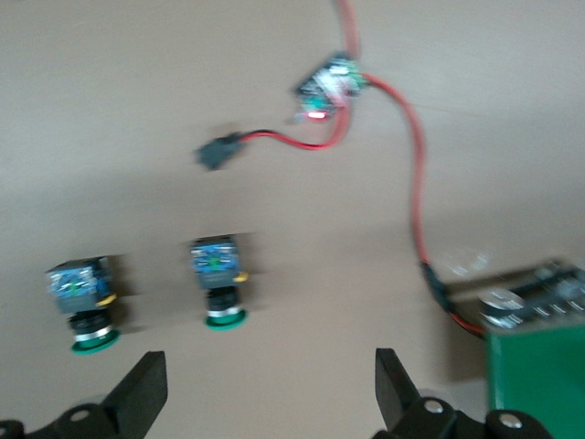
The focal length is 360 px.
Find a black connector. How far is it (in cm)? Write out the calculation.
Location: (220, 150)
Edges: (200, 162), (240, 138)
Size in pixels = √((240 - 200)² + (162 - 138)²) = 47 px
True size ≈ 3.8 cm
Distance from the camera = focal length × true size / size in pixels = 360 × 3.8 / 47 = 29.1 cm
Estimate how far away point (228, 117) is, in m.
0.29
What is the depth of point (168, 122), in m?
0.29
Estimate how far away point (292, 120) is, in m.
0.30
